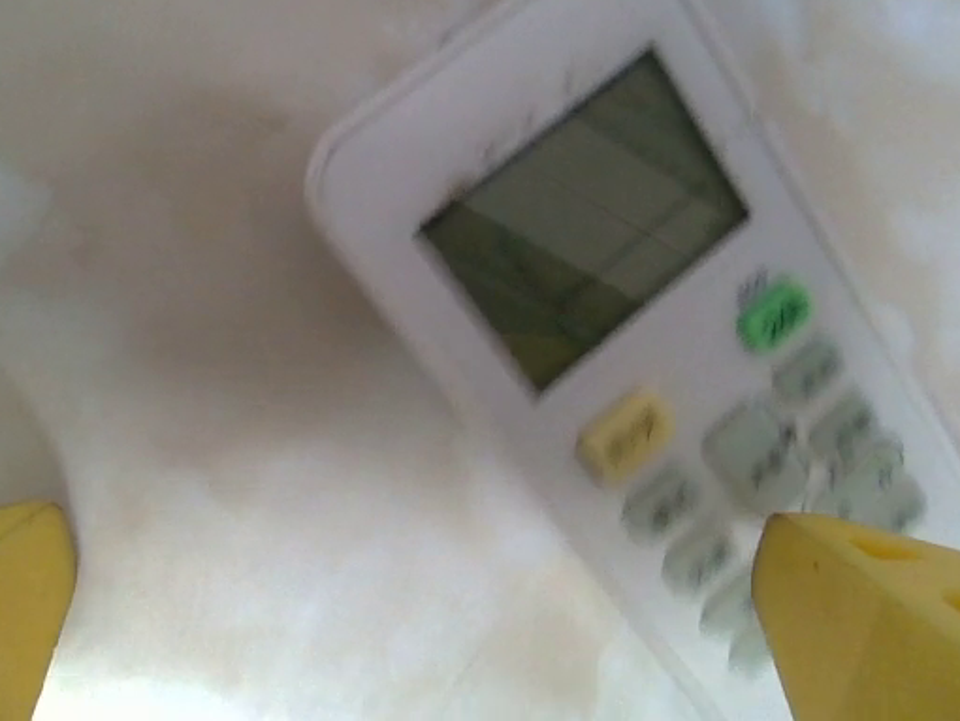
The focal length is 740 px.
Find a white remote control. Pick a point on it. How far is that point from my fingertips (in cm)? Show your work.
Where the fingertips would meet: pixel (413, 545), depth ≈ 9.4 cm
White remote control: pixel (563, 204), depth ≈ 10.6 cm
Forward = object depth − fingertip depth = 10.6 − 9.4 = 1.2 cm
Right of the fingertips ≈ 2.2 cm
Down from the fingertips ≈ -4.4 cm
Straight-line distance = √(forward² + right² + down²) = √(1.2² + 2.2² + (-4.4)²) = 5.1 cm
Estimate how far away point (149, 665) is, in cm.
10.0
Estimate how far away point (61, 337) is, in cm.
9.3
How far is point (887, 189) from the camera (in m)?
0.119
